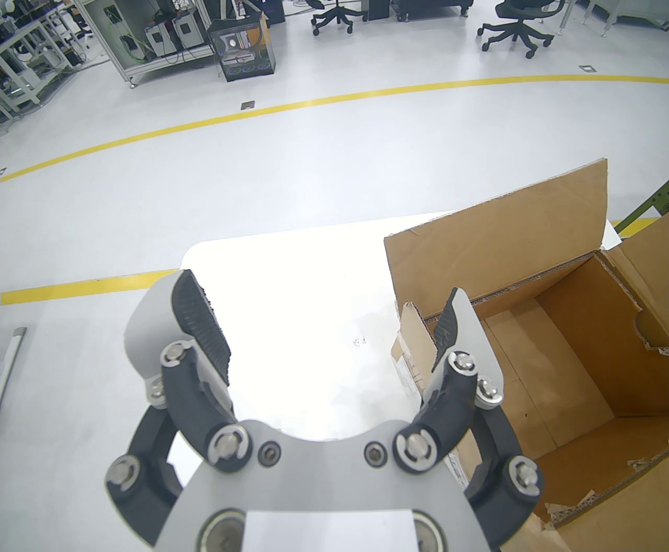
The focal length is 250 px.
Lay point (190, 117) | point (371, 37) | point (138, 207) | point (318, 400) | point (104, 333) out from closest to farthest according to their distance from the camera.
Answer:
point (318, 400)
point (104, 333)
point (138, 207)
point (190, 117)
point (371, 37)

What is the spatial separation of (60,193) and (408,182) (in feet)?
8.38

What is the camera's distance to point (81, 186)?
1770mm

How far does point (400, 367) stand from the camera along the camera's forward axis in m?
0.40

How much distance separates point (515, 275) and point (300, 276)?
37.5 cm

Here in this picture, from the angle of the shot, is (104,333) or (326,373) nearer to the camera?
(326,373)

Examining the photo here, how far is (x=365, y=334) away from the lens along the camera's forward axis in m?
0.47

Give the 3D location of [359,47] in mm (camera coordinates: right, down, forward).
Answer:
(335, -2265, 2329)

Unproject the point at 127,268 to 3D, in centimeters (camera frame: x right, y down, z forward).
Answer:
(-112.4, -5.8, 137.5)

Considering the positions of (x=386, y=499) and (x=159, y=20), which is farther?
(x=159, y=20)

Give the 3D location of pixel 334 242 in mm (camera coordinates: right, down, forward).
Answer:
(21, -83, 570)

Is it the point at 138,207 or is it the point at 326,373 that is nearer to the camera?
the point at 326,373

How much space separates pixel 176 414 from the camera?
6.8 centimetres

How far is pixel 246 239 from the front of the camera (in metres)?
0.60

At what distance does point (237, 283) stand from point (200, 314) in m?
0.47

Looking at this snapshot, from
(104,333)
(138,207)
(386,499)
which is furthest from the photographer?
(138,207)

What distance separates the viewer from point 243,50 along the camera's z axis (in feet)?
6.78

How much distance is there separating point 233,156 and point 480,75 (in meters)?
2.10

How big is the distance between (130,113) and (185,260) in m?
2.61

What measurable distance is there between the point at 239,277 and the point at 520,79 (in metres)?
2.76

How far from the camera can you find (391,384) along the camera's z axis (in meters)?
0.43

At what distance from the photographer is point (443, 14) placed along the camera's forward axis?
2.58 metres

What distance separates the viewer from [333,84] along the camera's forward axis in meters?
2.03
